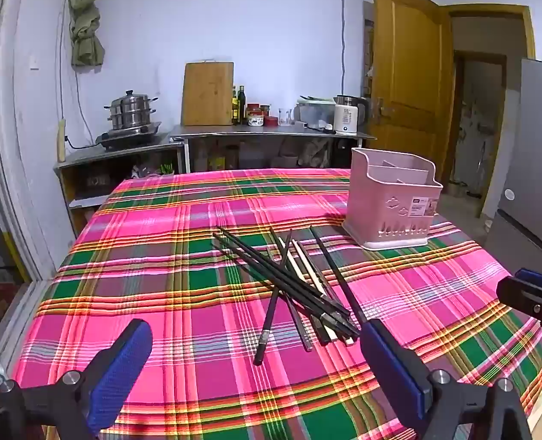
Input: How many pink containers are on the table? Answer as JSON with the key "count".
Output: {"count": 1}
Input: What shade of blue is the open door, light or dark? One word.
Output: Brown
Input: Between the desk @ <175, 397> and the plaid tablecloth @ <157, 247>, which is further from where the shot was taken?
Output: The plaid tablecloth.
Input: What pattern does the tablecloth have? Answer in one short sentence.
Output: It has a colorful plaid pattern.
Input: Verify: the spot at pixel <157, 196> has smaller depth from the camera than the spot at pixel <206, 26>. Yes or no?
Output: Yes.
